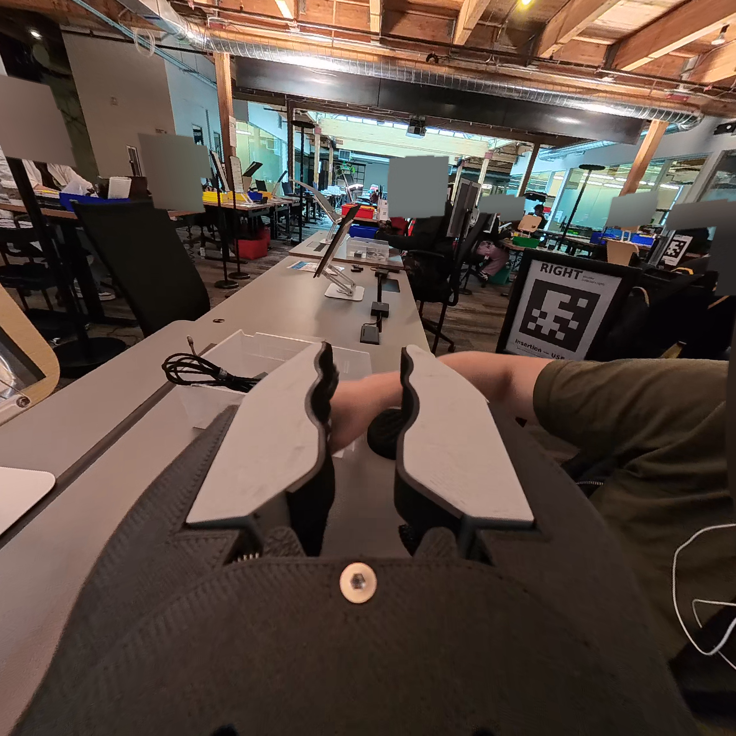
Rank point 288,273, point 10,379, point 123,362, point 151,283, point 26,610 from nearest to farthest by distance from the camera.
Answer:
point 26,610, point 10,379, point 123,362, point 151,283, point 288,273

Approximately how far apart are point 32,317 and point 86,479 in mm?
2460

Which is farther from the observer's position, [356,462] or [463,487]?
[356,462]

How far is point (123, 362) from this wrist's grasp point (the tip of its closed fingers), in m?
0.752

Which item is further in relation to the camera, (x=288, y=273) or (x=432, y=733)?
(x=288, y=273)

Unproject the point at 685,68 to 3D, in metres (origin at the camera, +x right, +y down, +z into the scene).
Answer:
(4.715, -4.447, 4.584)

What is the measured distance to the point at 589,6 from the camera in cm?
340.5

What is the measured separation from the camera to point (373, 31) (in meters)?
4.259

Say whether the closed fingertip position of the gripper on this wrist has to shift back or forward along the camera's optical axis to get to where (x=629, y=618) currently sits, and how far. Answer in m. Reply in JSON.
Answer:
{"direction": "back", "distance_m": 0.095}

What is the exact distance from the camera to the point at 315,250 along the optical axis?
7.038 feet

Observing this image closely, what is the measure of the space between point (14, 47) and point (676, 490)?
29.871 ft

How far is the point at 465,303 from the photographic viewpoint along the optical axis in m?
3.872

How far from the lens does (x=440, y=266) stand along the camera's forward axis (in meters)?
2.234

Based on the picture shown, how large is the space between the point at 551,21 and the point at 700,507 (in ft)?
21.349

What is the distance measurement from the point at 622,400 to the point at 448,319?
9.884ft

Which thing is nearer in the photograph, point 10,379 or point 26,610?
point 26,610

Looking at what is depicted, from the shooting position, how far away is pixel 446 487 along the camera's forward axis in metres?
0.069

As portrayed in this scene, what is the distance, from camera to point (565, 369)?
1.459ft

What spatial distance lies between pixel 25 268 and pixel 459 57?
19.287 feet

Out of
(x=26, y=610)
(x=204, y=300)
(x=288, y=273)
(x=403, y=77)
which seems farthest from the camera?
(x=403, y=77)

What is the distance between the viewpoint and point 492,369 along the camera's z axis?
1.630 ft

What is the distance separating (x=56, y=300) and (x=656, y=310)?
392.5 cm

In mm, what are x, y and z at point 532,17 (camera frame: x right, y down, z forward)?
(2210, -4711, 4145)

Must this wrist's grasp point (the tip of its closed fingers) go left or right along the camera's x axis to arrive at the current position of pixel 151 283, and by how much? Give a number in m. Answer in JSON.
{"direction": "left", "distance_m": 0.688}

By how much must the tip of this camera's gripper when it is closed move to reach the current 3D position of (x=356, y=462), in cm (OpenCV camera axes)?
(-1.8, 16.5, 36.4)

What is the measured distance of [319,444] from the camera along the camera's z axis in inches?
3.15

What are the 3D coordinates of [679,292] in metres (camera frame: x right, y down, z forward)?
(1.347, -0.326, 1.337)
